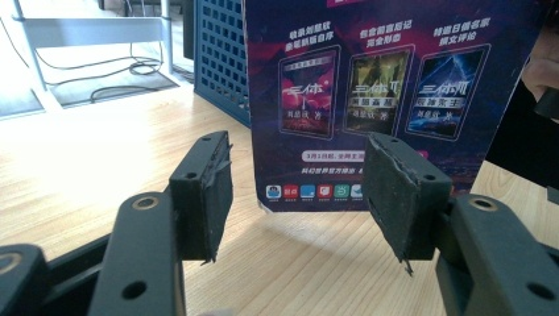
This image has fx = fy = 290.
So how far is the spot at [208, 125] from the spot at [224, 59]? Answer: 10.3cm.
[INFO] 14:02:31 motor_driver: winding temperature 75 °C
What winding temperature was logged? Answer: The logged winding temperature was 75 °C.
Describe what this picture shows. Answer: A dark gripper with two fingers faces a purple printed panel with Chinese text and pictures of book covers, standing on a light wooden table in front of a blue perforated object.
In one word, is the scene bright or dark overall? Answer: Bright
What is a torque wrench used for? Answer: Tightening bolts to a set torque
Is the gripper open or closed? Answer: The gripper is open.
